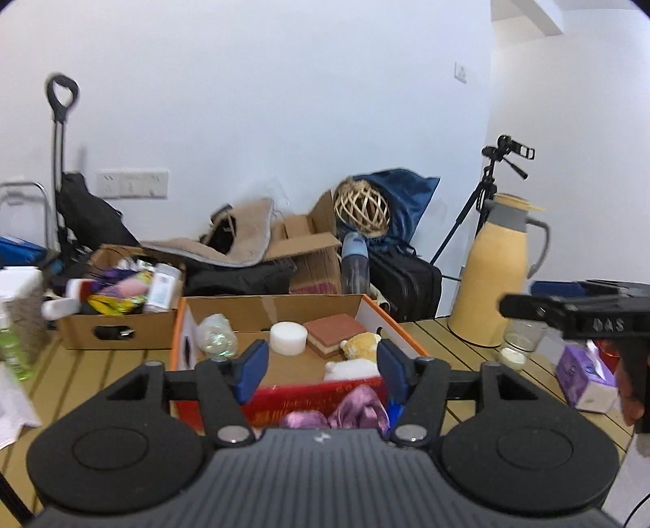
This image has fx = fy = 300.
**Question:** For this image, determine the depth of the spot at pixel (506, 177).
(A) 126.2 in
(B) 61.1 in
**Answer:** (B) 61.1 in

**Question:** For this image, determine the depth of the spot at pixel (554, 96).
(A) 94.3 in
(B) 201.7 in
(C) 44.1 in
**Answer:** (C) 44.1 in

**Question:** For this image, determine the depth of the spot at pixel (566, 267).
(A) 49.9 in
(B) 32.9 in
**Answer:** (A) 49.9 in

**Question:** For this image, determine the depth of the spot at pixel (404, 288).
(A) 47.0 in
(B) 12.8 in
(C) 24.6 in
(D) 89.8 in
**Answer:** (C) 24.6 in

**Question:** For this image, determine the depth of the spot at pixel (105, 359).
(A) 14.1 in
(B) 8.2 in
(C) 41.2 in
(D) 24.1 in
**Answer:** (A) 14.1 in

**Question:** For this image, determine the depth of the spot at pixel (568, 159).
(A) 28.4 in
(B) 45.5 in
**Answer:** (B) 45.5 in

**Question:** Please tell me the depth of the spot at pixel (163, 501) as seen from the camera.
(A) 2.1 in
(B) 1.4 in
(C) 0.6 in
(D) 1.0 in
**Answer:** (B) 1.4 in

**Question:** What's the 3D distance the spot at pixel (404, 288) to the spot at pixel (554, 96)?
(A) 35.7 in
(B) 63.3 in
**Answer:** (B) 63.3 in

